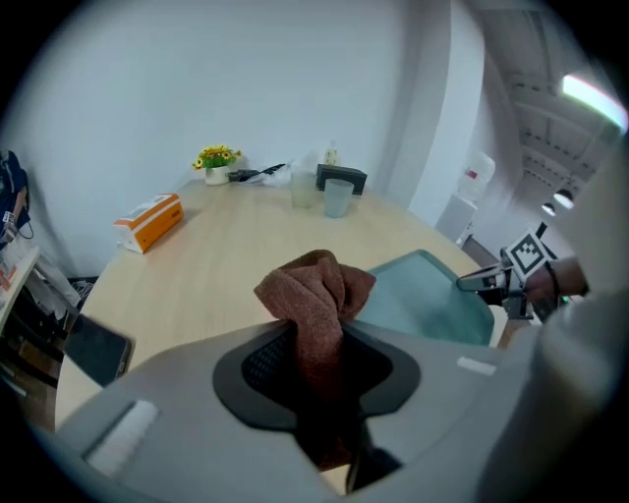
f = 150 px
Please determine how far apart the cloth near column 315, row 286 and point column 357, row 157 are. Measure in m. 0.992 meters
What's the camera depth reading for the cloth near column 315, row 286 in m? 0.105 meters
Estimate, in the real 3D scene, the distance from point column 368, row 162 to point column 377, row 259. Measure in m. 0.871 meters
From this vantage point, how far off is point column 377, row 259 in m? 0.296 meters
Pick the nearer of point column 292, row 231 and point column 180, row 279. point column 180, row 279
